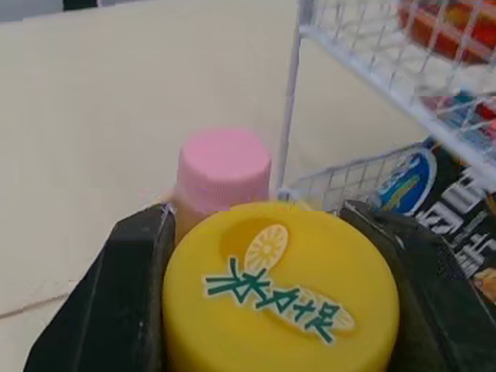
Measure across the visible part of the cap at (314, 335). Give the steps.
True size ≈ 2.8 cm
Opposite edges: (166, 335), (396, 335)
Apparent size = 396 - 166 = 230 px
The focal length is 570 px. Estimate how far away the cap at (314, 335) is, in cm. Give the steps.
Depth = focal length * true size / apparent size = 570 * 2.8 / 230 = 6.9 cm
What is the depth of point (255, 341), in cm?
6.8
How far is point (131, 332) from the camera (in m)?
0.06
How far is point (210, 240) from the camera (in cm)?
8.1
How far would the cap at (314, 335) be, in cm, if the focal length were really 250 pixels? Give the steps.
Depth = focal length * true size / apparent size = 250 * 2.8 / 230 = 3.0 cm
